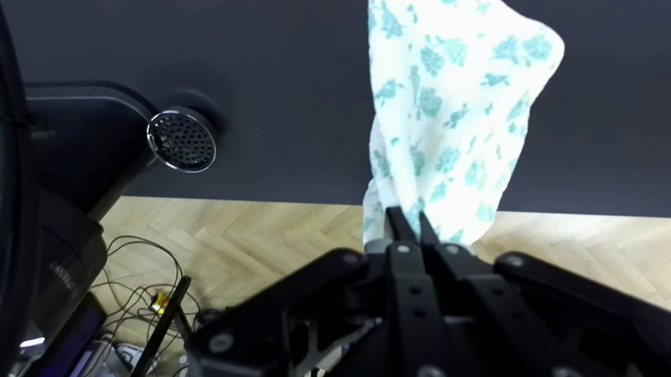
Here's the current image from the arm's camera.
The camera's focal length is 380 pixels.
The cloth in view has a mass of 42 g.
Not the pixel distance, the real one: how far is the pale wooden floor at pixel 262,231 from the dark tabletop at pixel 293,105?
around 132.8 centimeters
Which sits closer to the camera, the cloth at pixel 451,120 or point 289,346, in this frame?
point 289,346
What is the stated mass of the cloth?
42 g
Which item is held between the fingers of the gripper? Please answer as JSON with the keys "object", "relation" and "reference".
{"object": "patterned cloth", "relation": "in", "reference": "black gripper"}
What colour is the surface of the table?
Black or very dark grey
Find which of the dark tabletop at pixel 293,105 and point 548,257 lies farther from the camera.
point 548,257
distance from camera to the pale wooden floor at pixel 262,231?
around 175.3 centimeters
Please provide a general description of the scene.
A black robotic gripper holds a piece of patterned fabric at the edge of a dark surface. To the left are a round perforated metal piece and black equipment, with tangled cables below. A light wooden floor in a herringbone pattern is visible beyond the edge of the surface.
